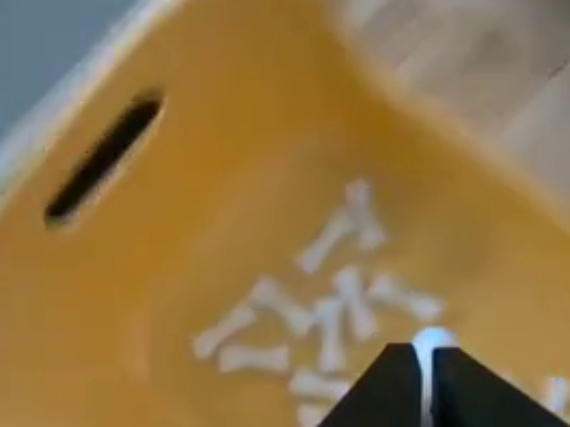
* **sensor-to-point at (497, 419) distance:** 8cm
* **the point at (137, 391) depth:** 24cm
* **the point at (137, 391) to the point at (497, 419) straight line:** 18cm
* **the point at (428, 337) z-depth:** 22cm
